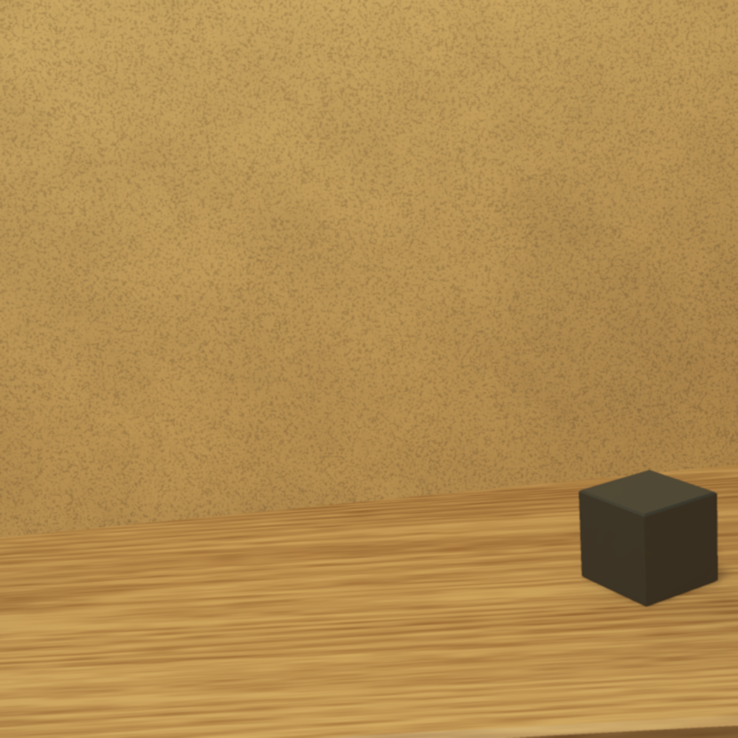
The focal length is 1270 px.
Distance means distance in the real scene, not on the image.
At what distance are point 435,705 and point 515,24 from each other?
0.901ft

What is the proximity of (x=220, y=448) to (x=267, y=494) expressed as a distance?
2.9 centimetres

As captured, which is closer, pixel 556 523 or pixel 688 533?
pixel 688 533

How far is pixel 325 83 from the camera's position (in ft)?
1.655

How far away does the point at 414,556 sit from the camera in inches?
19.02

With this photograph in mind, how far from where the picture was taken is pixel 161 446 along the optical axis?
21.00 inches

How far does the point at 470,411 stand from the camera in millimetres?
541

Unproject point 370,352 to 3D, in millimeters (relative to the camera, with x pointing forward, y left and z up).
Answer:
(532, -1, 7)

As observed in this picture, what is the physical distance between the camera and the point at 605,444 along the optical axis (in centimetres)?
55.0

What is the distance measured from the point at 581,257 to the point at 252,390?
149 mm

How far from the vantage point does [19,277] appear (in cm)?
51.2

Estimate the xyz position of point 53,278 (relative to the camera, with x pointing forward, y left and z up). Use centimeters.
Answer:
(51.3, 12.8, 3.7)

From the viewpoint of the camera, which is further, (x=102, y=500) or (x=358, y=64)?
(x=102, y=500)

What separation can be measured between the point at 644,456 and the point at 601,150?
0.135 metres

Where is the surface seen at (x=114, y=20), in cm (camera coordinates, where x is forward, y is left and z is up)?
(49.2, 9.9, 13.6)

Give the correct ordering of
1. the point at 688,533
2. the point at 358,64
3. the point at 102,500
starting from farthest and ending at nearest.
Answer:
the point at 102,500 → the point at 358,64 → the point at 688,533

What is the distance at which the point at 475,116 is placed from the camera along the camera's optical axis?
513 millimetres

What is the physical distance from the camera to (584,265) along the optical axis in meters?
0.531

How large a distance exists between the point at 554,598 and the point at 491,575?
31 mm

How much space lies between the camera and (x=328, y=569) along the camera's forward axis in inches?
18.77

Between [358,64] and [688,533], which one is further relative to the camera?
[358,64]

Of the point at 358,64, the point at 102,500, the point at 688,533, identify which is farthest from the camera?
the point at 102,500

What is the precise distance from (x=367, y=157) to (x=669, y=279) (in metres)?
0.138
